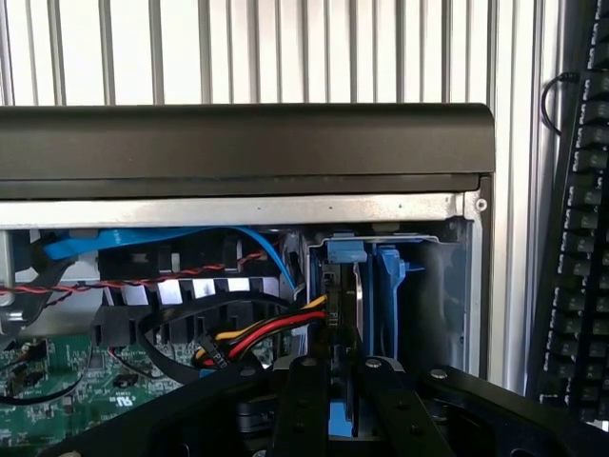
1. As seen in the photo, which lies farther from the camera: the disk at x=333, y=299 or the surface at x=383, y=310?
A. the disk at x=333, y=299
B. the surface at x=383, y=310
B
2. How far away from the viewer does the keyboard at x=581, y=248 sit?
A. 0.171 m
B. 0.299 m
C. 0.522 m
B
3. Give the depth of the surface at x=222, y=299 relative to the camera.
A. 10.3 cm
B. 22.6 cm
B
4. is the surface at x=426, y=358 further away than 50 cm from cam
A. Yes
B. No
B
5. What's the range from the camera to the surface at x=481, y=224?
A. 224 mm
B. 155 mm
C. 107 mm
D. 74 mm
B
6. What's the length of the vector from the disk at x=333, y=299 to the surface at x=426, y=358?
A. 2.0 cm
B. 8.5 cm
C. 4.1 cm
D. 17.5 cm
B
